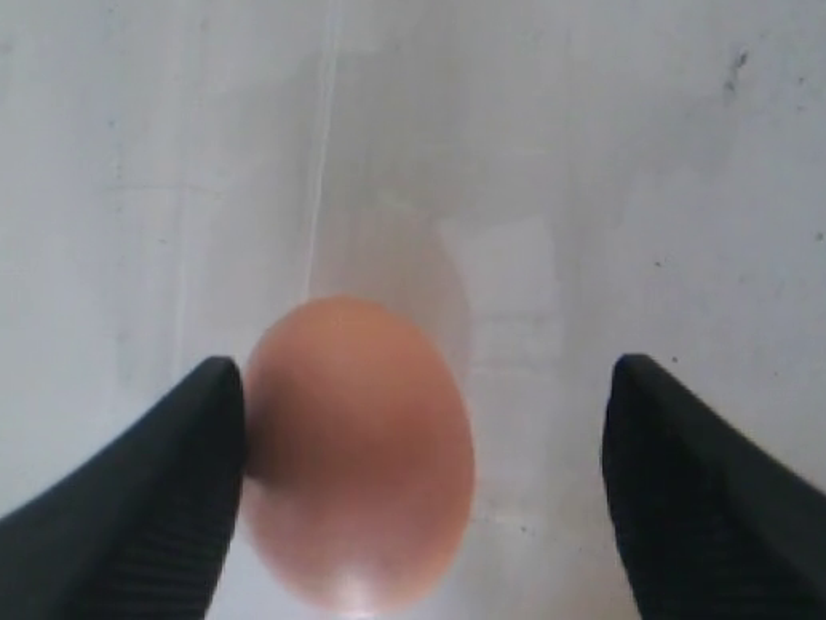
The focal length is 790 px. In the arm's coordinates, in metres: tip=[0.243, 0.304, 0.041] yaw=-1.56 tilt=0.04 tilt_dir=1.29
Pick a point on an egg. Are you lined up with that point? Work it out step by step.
Egg: pixel (360, 451)
Where the gripper would land: (430, 378)
Gap right in the image ≈ -0.011 m
Gap up in the image ≈ -0.006 m
Image right, in the arm's axes = (cos(yaw), sin(yaw)) = (cos(-1.56), sin(-1.56)) = (0.011, -1.000)
Image up, in the arm's axes = (-sin(yaw), cos(yaw)) = (1.000, 0.011)
Move = gap right × image right + gap up × image up = -0.011 × (0.011, -1.000) + (-0.006) × (1.000, 0.011) = (-0.006, 0.011) m
New position = tip + move = (0.243, 0.304) + (-0.006, 0.011) = (0.237, 0.315) m
Distance to move = √((-0.006)² + 0.011²) = 0.013 m
Lined up (within 0.02 m)? 0.013 < 0.02, so yes
